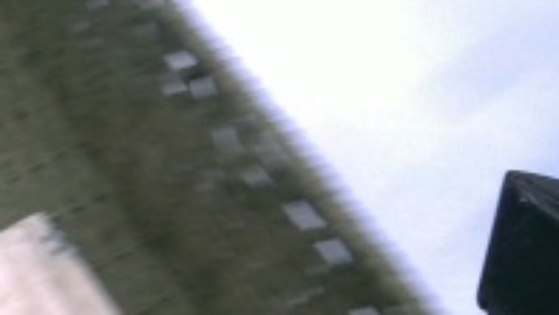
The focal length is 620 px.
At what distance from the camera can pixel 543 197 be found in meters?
0.089

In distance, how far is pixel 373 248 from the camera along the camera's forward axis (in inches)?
5.37

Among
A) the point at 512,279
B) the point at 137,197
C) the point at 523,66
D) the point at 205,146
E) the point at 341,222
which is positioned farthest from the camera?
the point at 523,66

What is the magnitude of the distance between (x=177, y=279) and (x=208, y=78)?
103mm

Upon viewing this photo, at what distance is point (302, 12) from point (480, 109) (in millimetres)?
100

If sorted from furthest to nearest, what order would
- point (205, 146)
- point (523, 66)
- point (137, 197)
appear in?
1. point (523, 66)
2. point (137, 197)
3. point (205, 146)

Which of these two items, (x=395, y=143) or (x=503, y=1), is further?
(x=503, y=1)

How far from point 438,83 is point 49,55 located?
189 millimetres

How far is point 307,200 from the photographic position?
0.146 metres

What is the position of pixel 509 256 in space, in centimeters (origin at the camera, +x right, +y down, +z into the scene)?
(3.1, 1.4, 9.2)

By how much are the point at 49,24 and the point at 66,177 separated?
0.061 m

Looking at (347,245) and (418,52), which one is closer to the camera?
(347,245)

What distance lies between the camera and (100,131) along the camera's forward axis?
236mm

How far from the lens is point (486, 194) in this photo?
0.985ft

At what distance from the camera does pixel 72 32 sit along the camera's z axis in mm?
217

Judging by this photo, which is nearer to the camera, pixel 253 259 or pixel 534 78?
pixel 253 259

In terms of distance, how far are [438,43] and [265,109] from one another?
0.702ft

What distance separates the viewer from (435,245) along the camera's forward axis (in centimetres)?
27.9

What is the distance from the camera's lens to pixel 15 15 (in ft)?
0.861

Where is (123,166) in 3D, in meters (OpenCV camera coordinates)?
(-0.060, 0.003, 0.233)

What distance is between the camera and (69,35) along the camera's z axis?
221 millimetres

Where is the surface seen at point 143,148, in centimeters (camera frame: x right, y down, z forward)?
(-4.7, -0.3, 20.9)

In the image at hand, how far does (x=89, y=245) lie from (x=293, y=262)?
10.4 centimetres
